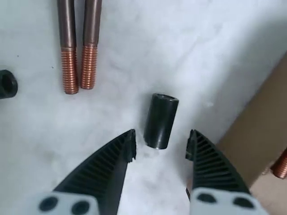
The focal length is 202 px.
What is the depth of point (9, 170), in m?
0.155
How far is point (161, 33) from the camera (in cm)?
13.9
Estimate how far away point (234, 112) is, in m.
0.152
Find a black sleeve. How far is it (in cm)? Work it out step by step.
Pixel: (161, 120)
Edge pixels: (147, 118), (172, 124)
Size in the image = √((172 - 147)² + (124 - 118)²) = 26 px
Physical size ≈ 1.8 cm
Distance = focal length × physical size / size in the image = 202 × 1.8 / 26 = 14.0 cm
